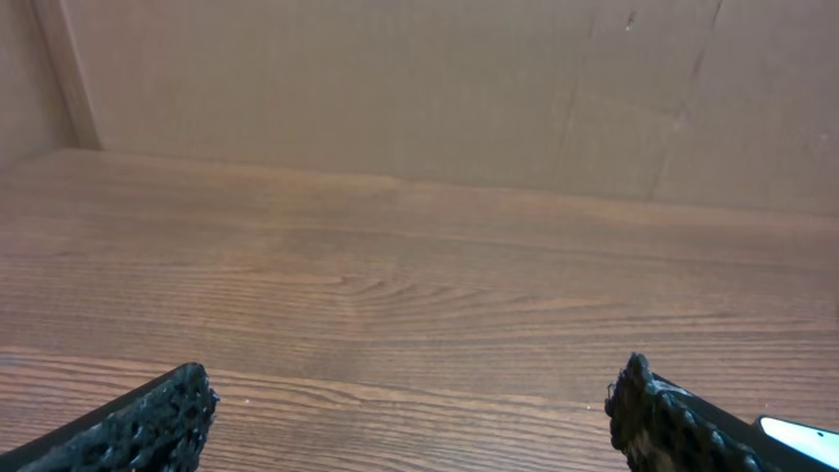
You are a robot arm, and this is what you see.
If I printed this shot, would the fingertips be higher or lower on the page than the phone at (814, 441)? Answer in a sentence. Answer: The fingertips are higher in the shot.
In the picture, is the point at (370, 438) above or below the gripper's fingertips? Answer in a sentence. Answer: The point at (370, 438) appears below the gripper's fingertips in the picture.
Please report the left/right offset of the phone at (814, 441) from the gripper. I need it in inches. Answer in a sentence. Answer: The lateral move that lines the hand up with the phone at (814, 441) is 10.1 inches to the right.
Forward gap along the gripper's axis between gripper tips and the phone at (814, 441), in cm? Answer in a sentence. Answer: The remaining forward travel before the fingers are even with the phone at (814, 441) is 11.9 centimetres.
